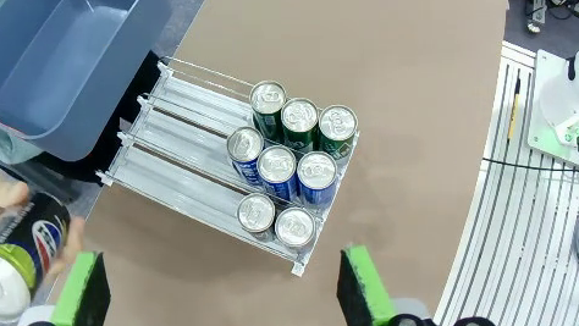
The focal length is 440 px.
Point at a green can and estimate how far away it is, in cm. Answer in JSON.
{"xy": [299, 111], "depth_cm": 59.2}
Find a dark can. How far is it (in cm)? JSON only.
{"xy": [0, 272], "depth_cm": 28.2}
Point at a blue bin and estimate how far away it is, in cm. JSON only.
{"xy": [49, 68], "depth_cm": 61.9}
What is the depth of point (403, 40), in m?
0.762
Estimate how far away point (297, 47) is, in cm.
79.5
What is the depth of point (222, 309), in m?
0.640
